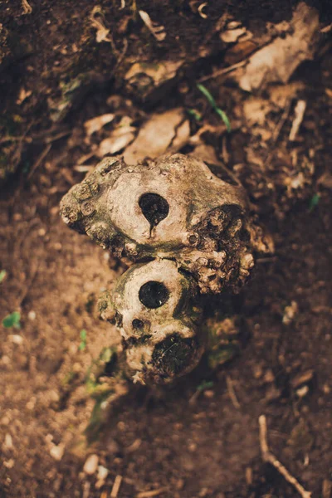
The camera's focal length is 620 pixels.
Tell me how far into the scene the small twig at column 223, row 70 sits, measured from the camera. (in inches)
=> ~17.4 inches.
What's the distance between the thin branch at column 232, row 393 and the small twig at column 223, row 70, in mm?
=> ~238 millimeters.
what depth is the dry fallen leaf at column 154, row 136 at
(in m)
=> ~0.440 meters.
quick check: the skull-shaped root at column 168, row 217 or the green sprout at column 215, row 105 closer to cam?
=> The skull-shaped root.
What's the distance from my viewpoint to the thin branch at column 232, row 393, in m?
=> ~0.468 meters.
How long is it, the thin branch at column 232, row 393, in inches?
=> ~1.0 inches.
